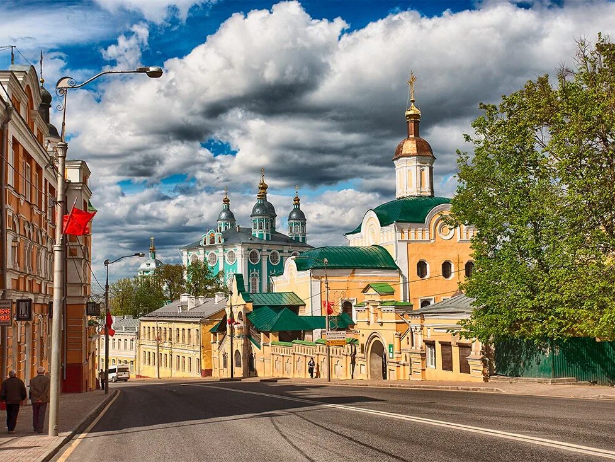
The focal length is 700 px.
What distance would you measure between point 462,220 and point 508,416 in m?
16.8

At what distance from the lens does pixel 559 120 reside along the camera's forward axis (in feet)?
84.4

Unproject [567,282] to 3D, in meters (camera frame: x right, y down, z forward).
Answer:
(9.11, 1.81, 24.71)

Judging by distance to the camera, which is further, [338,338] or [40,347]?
[338,338]

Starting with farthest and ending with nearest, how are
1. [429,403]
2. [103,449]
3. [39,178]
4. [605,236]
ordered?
[39,178], [605,236], [429,403], [103,449]

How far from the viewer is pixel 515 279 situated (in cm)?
2706

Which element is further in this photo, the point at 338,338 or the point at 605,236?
the point at 338,338

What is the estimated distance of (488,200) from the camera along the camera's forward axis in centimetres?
2893

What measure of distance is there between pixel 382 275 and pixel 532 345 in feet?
114

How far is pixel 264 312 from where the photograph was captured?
58.2 meters

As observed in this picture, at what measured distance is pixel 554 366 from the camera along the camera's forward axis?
88.5ft

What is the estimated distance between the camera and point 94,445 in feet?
41.8

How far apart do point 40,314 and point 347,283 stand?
36.2m

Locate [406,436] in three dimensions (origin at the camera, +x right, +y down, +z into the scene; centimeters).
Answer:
(171, 353, 1210)

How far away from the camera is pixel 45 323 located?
30.2m

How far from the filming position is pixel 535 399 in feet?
63.9

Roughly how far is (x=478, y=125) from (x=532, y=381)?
1054 cm

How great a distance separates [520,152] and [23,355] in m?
20.2

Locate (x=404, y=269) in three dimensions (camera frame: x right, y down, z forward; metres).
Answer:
(8.69, 3.44, 63.08)

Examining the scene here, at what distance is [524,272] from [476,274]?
2.28m

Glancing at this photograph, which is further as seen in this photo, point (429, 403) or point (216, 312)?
point (216, 312)

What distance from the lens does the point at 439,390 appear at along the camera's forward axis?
2623 cm

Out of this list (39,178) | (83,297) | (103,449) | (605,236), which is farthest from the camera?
(83,297)
